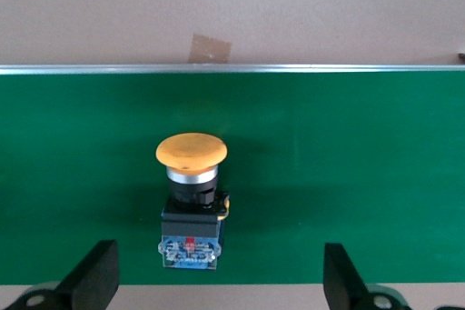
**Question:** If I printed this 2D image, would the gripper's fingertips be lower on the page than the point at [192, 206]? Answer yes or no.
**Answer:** Yes

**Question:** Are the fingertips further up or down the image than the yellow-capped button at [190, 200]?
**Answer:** Down

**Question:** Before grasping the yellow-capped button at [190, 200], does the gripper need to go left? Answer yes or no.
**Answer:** Yes

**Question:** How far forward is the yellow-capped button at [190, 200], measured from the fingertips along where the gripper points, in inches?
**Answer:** 1.3 inches

